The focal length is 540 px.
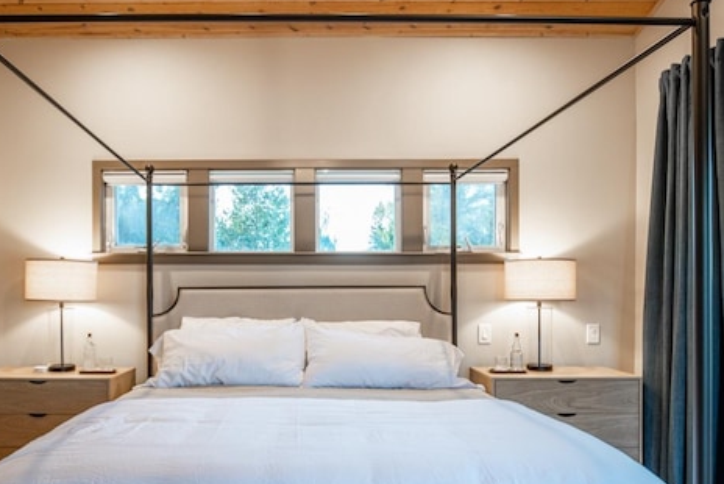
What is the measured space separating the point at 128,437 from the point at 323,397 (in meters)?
0.98

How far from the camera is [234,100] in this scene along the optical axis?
3.53m

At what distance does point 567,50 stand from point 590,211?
107cm

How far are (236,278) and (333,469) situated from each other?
2181 mm

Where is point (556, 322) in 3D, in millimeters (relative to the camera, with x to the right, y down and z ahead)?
(1252, 528, 3632)

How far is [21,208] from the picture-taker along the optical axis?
3.38m

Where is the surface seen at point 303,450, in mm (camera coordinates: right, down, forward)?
(-174, 612, 1559)

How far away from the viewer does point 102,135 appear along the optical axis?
345 centimetres

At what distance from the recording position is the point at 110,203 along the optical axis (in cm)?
350

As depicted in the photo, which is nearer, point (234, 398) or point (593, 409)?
point (234, 398)

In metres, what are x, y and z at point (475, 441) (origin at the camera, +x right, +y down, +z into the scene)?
(0.34, 0.62, 1.68)

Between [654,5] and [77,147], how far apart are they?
149 inches

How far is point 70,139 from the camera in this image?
3429mm

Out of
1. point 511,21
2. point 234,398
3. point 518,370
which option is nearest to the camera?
point 511,21

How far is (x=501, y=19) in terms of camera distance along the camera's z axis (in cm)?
160

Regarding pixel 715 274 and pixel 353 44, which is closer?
pixel 715 274

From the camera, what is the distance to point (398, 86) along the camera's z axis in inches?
143

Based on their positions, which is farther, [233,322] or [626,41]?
[626,41]

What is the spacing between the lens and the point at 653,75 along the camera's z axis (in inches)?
140

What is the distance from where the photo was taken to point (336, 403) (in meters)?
2.21

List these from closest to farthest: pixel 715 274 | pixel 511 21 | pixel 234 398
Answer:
pixel 511 21 → pixel 234 398 → pixel 715 274

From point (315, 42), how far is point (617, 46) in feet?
6.52

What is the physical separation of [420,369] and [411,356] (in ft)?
0.25
